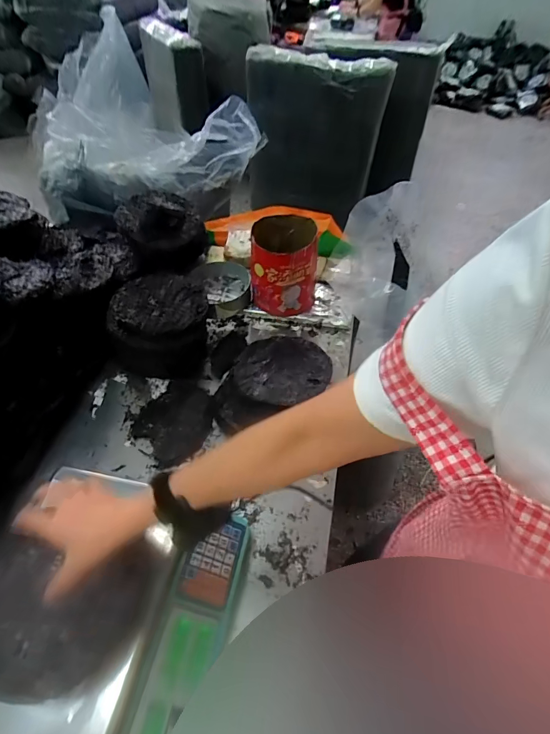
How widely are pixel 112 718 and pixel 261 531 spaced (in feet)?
0.948

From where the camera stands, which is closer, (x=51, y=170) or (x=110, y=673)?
(x=110, y=673)

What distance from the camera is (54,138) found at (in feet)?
3.855

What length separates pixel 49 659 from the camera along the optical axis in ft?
1.387

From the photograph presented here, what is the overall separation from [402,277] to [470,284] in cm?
93.8

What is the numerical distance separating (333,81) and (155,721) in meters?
2.318

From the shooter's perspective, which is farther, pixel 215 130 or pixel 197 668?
pixel 215 130

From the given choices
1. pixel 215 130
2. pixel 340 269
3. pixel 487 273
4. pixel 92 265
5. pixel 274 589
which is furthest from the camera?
pixel 215 130

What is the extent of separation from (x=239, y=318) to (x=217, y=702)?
0.728 m

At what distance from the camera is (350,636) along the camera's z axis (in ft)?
1.752

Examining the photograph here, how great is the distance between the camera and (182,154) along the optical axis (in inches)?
53.30

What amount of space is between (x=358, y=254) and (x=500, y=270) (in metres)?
0.910

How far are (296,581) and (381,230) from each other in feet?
3.366

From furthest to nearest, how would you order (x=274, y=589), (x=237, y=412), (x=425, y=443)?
(x=237, y=412)
(x=274, y=589)
(x=425, y=443)

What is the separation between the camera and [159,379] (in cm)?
84.5

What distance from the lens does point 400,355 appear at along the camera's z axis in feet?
0.820

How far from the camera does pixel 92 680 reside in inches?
17.21

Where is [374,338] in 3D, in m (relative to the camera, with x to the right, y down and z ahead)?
(0.209, -0.060, 0.811)

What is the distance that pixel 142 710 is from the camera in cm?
45.6

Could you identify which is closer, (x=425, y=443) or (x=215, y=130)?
(x=425, y=443)

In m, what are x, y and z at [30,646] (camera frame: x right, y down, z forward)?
(-0.267, 0.306, 0.420)

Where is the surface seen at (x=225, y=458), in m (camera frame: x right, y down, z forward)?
(-0.050, 0.093, 0.389)

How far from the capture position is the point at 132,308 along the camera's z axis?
81.4 centimetres
